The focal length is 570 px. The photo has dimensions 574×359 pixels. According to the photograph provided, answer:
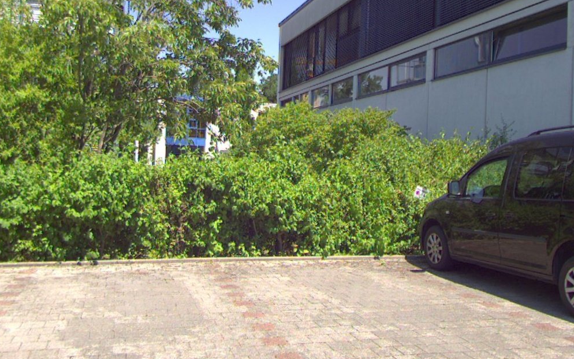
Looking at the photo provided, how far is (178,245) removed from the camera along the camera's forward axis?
334 inches

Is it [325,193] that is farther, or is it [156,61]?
[156,61]

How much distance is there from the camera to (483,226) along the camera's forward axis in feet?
22.9

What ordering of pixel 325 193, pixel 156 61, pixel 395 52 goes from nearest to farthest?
pixel 325 193, pixel 156 61, pixel 395 52

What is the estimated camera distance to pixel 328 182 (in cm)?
918

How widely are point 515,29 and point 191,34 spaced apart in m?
8.51

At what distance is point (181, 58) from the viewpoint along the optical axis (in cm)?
1097

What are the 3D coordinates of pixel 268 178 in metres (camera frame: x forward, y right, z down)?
(8.53, -0.29, -0.01)

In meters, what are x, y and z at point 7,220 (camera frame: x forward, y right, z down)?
(7.43, -3.75, 0.53)

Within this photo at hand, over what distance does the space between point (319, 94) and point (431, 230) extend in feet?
68.6

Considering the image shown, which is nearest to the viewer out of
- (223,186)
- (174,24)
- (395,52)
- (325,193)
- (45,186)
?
(45,186)

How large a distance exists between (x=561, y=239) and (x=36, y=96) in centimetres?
723

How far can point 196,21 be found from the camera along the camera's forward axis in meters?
12.5

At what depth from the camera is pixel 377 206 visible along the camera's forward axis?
9245 millimetres

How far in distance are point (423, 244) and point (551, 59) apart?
6.64m

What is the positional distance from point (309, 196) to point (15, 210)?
13.8 ft

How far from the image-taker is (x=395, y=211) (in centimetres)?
945

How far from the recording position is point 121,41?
27.5 feet

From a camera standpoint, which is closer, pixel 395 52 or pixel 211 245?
pixel 211 245

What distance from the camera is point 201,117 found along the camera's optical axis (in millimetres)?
10764

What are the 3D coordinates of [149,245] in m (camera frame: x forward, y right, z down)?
(8.26, -2.01, 0.92)

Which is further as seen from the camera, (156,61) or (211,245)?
(156,61)

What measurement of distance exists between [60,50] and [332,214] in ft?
17.0
